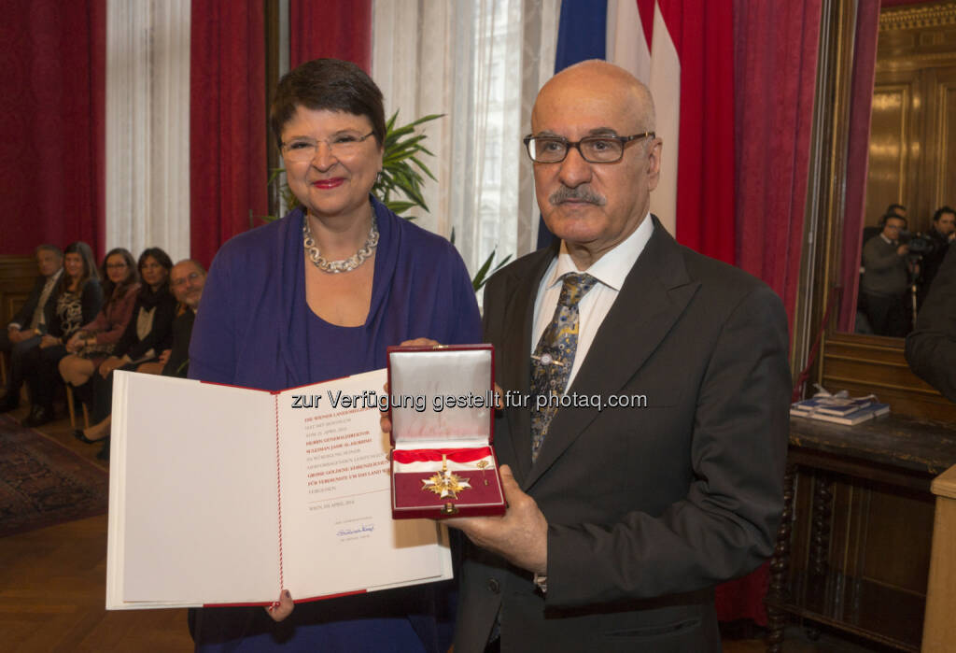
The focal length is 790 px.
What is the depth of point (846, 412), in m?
2.87
